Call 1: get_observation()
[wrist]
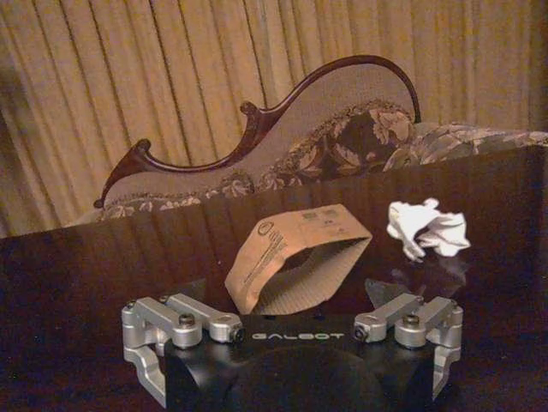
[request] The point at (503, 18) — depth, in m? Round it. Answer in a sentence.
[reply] I'd estimate 1.9 m.
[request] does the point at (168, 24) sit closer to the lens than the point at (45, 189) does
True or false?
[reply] True
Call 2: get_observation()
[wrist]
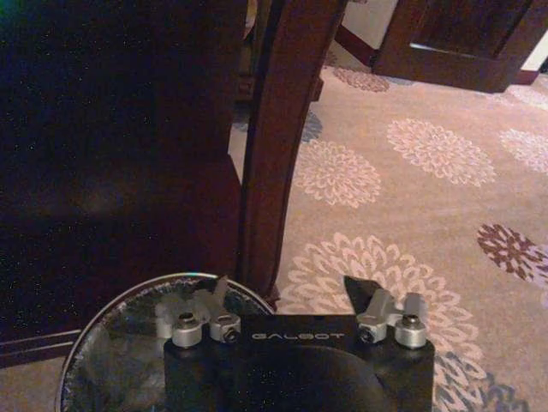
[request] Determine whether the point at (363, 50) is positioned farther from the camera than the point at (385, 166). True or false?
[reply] True
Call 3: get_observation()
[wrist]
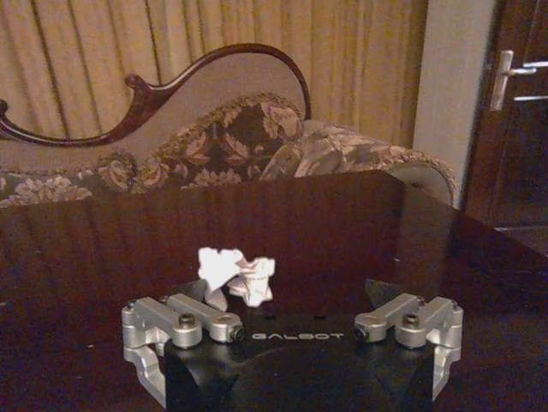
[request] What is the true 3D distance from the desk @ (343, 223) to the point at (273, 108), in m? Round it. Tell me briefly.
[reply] ~1.1 m
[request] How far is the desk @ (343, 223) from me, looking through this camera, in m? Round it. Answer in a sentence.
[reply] It's roughly 0.4 m from the lens.
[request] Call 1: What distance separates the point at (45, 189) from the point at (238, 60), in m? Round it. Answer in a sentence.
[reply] It's about 1.6 m.
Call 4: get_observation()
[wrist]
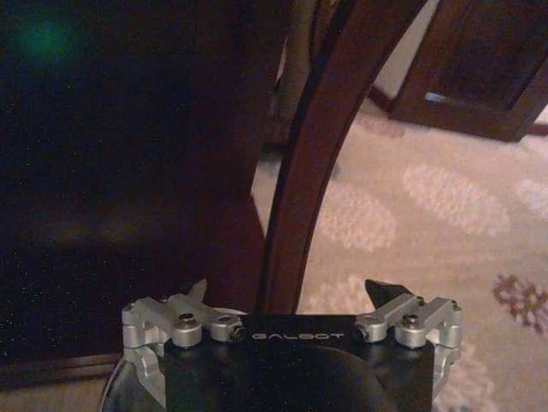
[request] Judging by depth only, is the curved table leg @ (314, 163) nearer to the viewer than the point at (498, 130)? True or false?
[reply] True
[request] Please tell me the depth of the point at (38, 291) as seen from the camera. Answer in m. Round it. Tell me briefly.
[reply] About 0.6 m.
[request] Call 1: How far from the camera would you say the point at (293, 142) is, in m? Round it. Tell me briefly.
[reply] Roughly 1.6 m.
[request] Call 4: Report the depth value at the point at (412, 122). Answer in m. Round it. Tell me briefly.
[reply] 1.9 m, roughly.
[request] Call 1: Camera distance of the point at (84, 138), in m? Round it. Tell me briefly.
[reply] Roughly 2.2 m.
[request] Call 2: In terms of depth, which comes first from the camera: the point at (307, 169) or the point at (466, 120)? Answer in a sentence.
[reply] The point at (307, 169) is closest.
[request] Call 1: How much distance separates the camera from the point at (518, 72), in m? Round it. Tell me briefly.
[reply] Depth: 2.0 m.
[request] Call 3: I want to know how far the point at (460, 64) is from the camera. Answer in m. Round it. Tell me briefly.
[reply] Estimated at 1.6 m.
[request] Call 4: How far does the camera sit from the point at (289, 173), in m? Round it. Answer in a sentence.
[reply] I'd say 0.5 m.
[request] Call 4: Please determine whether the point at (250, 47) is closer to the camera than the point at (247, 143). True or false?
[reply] True
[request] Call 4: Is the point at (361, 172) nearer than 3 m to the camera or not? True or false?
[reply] True
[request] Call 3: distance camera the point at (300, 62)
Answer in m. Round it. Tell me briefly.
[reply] About 2.1 m from the camera.
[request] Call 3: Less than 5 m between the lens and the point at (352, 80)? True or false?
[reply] True
